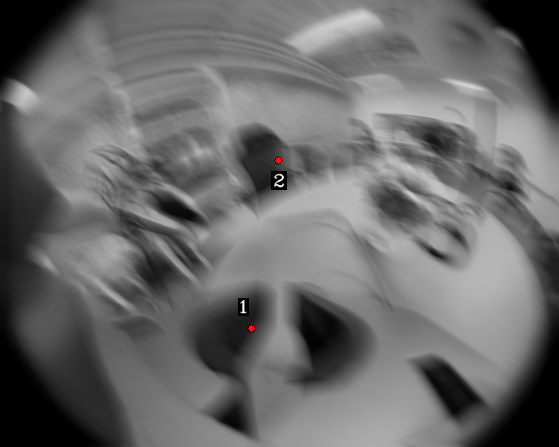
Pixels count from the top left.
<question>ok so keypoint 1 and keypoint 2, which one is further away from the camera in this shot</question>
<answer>Keypoint 2.</answer>
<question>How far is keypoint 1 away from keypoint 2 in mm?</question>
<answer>1354 millimeters.</answer>
